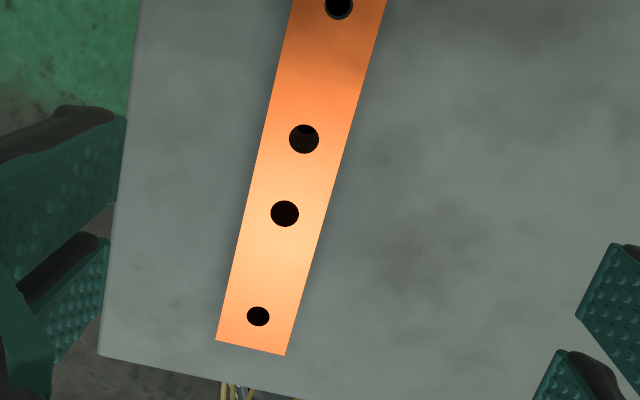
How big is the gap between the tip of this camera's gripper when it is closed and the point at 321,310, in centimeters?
13.1

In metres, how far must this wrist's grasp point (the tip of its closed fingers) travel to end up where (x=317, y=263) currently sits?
0.119

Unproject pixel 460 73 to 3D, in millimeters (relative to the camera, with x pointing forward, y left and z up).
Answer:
(215, -56, 50)

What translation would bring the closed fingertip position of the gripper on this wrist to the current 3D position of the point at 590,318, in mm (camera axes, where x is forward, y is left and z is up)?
(-4, -56, -8)

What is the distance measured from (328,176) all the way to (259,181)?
0.084ft

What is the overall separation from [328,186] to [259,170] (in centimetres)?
2.6

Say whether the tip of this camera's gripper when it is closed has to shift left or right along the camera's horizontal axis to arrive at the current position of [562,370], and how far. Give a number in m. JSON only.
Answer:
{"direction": "right", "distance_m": 0.052}

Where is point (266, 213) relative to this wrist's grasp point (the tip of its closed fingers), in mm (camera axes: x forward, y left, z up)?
(78, 26, 13)

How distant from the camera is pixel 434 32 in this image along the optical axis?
0.687ft

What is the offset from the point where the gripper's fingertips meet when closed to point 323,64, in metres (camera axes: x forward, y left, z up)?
(0.058, 0.005, 0.065)

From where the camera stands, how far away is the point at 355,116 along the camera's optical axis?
22.2cm

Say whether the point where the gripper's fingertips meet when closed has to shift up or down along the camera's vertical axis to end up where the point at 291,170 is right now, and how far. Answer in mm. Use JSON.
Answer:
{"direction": "up", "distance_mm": 29}

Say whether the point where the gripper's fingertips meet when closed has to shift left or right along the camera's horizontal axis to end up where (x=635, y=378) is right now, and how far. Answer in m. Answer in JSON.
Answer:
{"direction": "right", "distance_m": 0.055}

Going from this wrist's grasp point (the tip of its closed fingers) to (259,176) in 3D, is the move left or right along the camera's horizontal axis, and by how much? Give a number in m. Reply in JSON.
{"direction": "left", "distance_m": 0.028}

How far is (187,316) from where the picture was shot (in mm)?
258

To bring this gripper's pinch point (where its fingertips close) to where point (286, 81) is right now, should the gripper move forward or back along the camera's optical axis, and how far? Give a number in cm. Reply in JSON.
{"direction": "forward", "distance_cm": 6.0}

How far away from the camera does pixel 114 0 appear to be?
1.013 metres

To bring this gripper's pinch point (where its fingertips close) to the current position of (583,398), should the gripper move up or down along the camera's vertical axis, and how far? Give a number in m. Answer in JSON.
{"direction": "down", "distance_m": 0.025}

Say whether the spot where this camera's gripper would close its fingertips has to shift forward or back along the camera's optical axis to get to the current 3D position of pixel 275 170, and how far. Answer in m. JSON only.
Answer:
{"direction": "forward", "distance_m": 0.072}

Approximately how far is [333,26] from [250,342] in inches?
5.13
